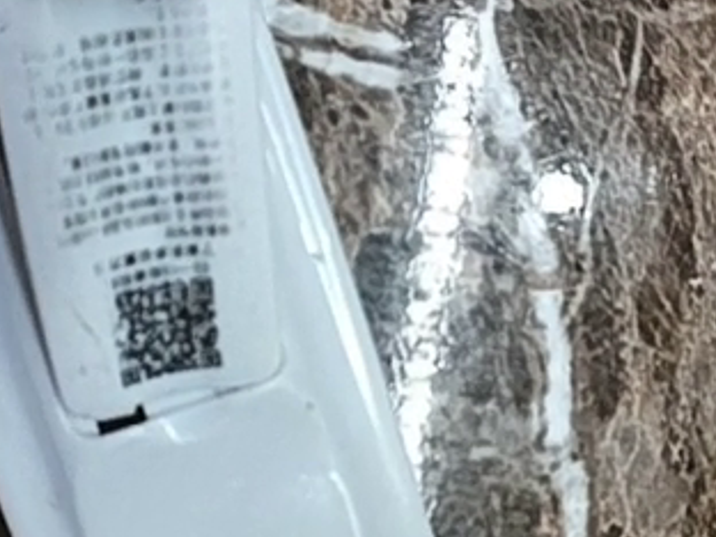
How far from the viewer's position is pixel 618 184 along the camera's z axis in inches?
4.85

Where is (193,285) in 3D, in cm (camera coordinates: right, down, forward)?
(-1.6, 0.2, 7.5)

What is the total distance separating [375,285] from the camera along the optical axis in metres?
0.110

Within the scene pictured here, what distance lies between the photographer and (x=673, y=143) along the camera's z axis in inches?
5.01

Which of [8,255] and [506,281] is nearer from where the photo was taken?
[8,255]

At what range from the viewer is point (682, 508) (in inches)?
4.87

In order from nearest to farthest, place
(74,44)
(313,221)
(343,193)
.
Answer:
(74,44) < (313,221) < (343,193)

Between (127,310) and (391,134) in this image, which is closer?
(127,310)

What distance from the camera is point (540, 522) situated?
0.379 feet

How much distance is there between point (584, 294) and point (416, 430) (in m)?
0.034

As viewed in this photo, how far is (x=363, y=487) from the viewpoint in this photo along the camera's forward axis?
0.088m

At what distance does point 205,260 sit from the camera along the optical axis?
74 mm

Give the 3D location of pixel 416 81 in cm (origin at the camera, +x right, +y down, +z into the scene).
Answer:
(0.9, -2.7, 11.4)

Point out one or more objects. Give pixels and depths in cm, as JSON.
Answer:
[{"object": "labelled cover", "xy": [125, 175], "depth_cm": 6.8}]

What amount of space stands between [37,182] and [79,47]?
0.013m

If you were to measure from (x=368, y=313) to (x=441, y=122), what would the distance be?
0.030 m

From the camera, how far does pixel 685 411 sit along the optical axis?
0.409ft
